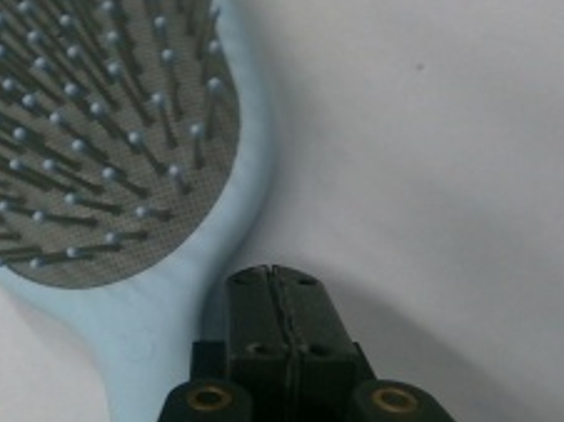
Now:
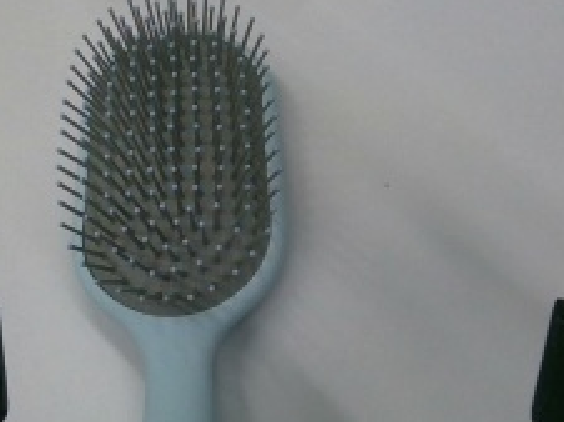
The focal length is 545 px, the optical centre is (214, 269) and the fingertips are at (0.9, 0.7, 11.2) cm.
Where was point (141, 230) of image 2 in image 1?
[39, 165]
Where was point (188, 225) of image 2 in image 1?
[103, 134]
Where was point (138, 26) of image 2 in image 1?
out of view
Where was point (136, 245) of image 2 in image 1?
[37, 190]
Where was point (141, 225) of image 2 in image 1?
[37, 158]
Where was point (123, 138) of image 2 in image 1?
out of view
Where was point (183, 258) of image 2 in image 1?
[109, 187]
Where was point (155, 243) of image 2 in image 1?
[63, 176]
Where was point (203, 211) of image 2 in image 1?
[120, 104]
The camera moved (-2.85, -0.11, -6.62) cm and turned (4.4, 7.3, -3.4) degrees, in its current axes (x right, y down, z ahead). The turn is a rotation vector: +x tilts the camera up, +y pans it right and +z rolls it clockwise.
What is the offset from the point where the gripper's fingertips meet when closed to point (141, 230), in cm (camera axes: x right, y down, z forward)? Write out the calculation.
In image 1: (39, 165)
Lens distortion: small
Corrected for the turn = (39, 165) rotated by (-4.4, -7.3, 3.4) degrees = (-33, 191)
Parallax in x = -33 - 141 = -174 px
Pixels from centre = -33 - 214 = -247 px
Depth = (focal length * move right - pixels from centre * move ahead) / parallax = (545 * (-2.85) - (-247) * (-6.62)) / (-174) = (-1553.25 - 1635.14) / (-174) = -3188.39 / (-174) = 18.3 cm
Right of the camera = (x - centre x) * depth / focal length = (141 - 214) * 18.3 / 545 = -2.5 cm
Down from the camera = (y - centre y) * depth / focal length = (230 - 269) * 18.3 / 545 = -1.3 cm
From the fingertips = (right, down, depth) - fingertips = (-2.5, -1.3, 18.3) - (0.9, 0.7, 11.2) = (-3.4, -2.0, 7.1) cm
Would closing now pinch that exact spot? no
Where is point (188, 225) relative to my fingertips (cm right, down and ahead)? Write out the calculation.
In image 1: (103, 134)
Lens distortion: small
Corrected for the turn = (103, 134) rotated by (-4.4, -7.3, 3.4) degrees = (38, 165)
Parallax in x = 38 - 188 = -150 px
Pixels from centre = 38 - 214 = -176 px
Depth = (focal length * move right - pixels from centre * move ahead) / parallax = (545 * (-2.85) - (-176) * (-6.62)) / (-150) = (-1553.25 - 1165.12) / (-150) = -2718.37 / (-150) = 18.1 cm
Right of the camera = (x - centre x) * depth / focal length = (188 - 214) * 18.1 / 545 = -0.9 cm
Down from the camera = (y - centre y) * depth / focal length = (225 - 269) * 18.1 / 545 = -1.5 cm
From the fingertips = (right, down, depth) - fingertips = (-0.9, -1.5, 18.1) - (0.9, 0.7, 11.2) = (-1.8, -2.2, 6.9) cm
Would closing now pinch that exact spot? no
